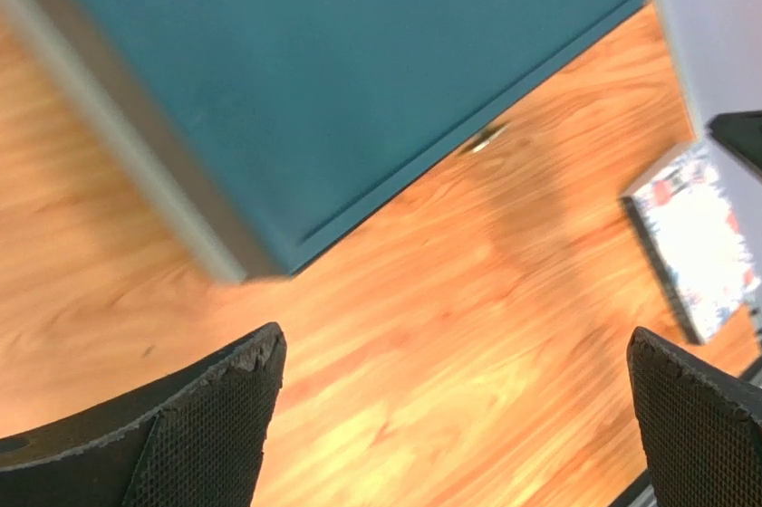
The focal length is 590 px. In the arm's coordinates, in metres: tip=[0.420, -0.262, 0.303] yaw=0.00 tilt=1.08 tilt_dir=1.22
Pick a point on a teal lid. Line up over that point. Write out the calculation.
Teal lid: pixel (319, 56)
Going straight down, the gripper lands at: (219, 328)
Error right in the image ≈ 0.007 m
Error up in the image ≈ 0.129 m
Image right, in the arm's axes = (cos(yaw), sin(yaw)) = (cos(0.00), sin(0.00)) = (1.000, 0.000)
Image up, in the arm's axes = (-sin(yaw), cos(yaw)) = (0.000, 1.000)
Move = error right · image right + error up · image up = 0.007 · (1.000, 0.000) + 0.129 · (0.000, 1.000) = (0.007, 0.129) m
Goal = tip + move = (0.420, -0.262) + (0.007, 0.129) = (0.427, -0.133) m
Distance to move = √(0.007² + 0.129²) = 0.129 m
Lined up before moving (within 0.02 m)? 0.129 ≥ 0.02, so no
